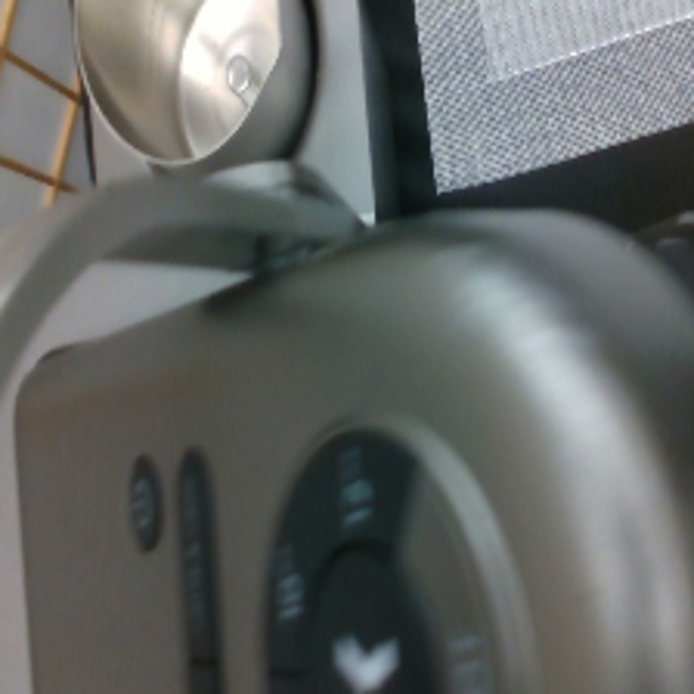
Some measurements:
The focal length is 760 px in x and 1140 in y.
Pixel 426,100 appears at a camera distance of 48.9 cm.
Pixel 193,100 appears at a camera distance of 42.1 cm.
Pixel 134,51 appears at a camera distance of 39.5 cm.
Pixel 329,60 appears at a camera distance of 36.3 cm.
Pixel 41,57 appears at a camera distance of 80.8 cm.
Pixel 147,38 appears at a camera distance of 40.4 cm.
